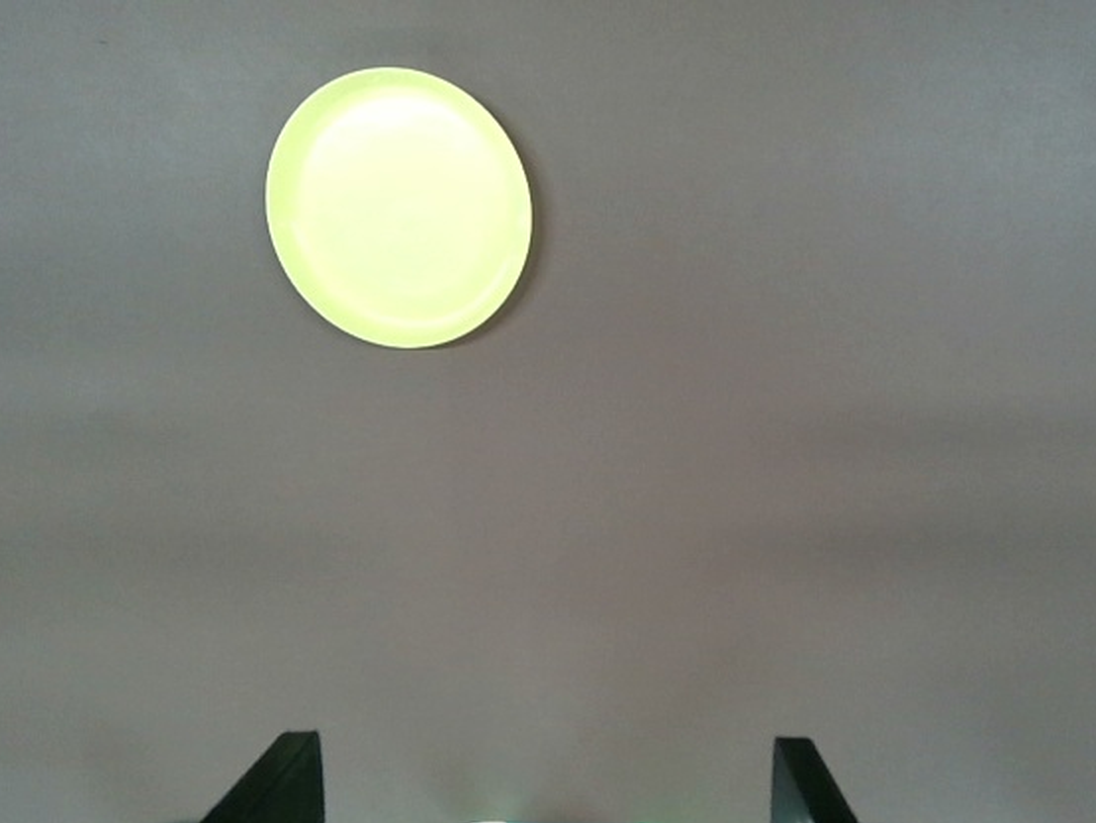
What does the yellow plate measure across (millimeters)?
about 183 millimetres
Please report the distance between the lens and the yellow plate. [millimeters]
about 537 millimetres
